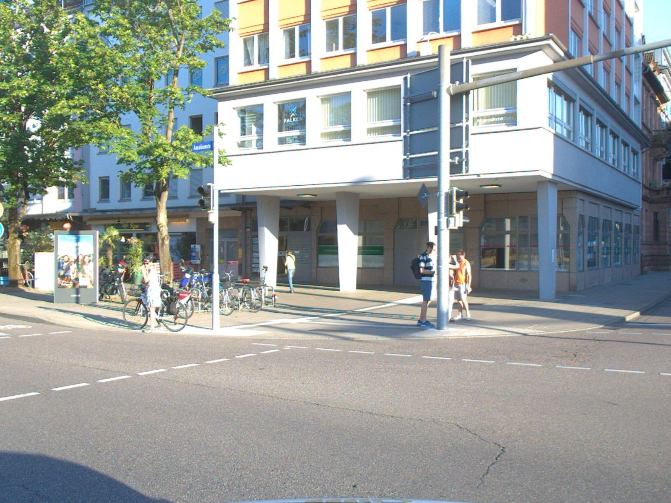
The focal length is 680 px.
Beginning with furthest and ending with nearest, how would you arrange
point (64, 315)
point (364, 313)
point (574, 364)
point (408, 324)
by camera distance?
point (364, 313) → point (64, 315) → point (408, 324) → point (574, 364)

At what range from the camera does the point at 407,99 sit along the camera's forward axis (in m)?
17.0

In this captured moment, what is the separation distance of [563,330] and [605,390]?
825 centimetres

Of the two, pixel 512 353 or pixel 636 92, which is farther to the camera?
pixel 636 92

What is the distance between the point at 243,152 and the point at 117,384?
20.4 m

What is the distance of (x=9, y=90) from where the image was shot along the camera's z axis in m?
30.3

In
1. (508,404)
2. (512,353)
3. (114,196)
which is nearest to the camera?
(508,404)

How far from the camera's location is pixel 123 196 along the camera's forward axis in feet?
138

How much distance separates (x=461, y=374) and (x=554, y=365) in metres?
1.73

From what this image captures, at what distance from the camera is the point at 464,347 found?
40.8ft

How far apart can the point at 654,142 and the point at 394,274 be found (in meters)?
27.4

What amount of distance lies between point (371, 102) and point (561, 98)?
6.94 m

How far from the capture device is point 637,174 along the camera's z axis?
40871 millimetres

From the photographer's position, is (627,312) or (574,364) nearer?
(574,364)

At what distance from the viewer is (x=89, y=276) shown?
22598mm

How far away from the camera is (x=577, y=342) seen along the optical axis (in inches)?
515

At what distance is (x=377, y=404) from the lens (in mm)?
7352

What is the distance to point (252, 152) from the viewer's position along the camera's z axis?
27.8 m

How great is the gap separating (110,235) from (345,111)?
56.0 feet

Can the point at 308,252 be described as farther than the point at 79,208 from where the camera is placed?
No

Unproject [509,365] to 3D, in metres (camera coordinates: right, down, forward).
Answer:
(2.55, 1.60, 10.00)

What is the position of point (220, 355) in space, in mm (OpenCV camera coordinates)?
(-1896, 1626, 11128)

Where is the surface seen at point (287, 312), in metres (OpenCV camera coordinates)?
(-1.45, 1.75, 20.55)
